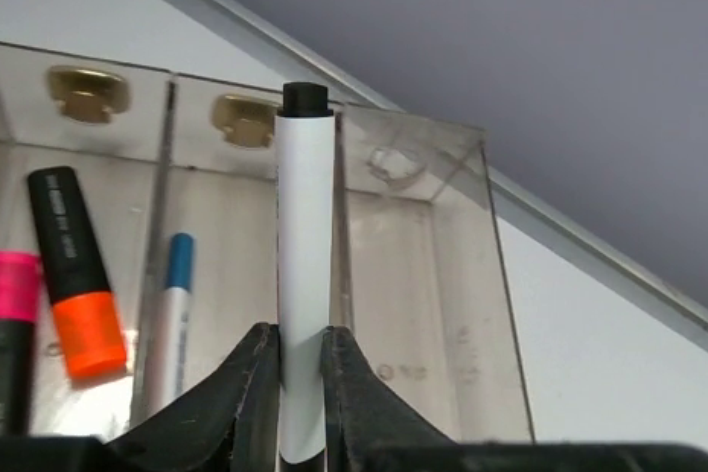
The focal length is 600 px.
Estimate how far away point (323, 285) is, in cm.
13.4
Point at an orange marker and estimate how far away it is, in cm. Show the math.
Location: (75, 279)
Opposite edges: (45, 279), (103, 265)
Span in pixels = sqrt((103 - 45)^2 + (279 - 265)^2) = 60 px
Real span: about 2.5 cm
Distance from the camera = focal length * real span / span in pixels = 600 * 2.5 / 60 = 25.0 cm
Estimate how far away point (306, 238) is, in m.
0.128
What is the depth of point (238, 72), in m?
0.367
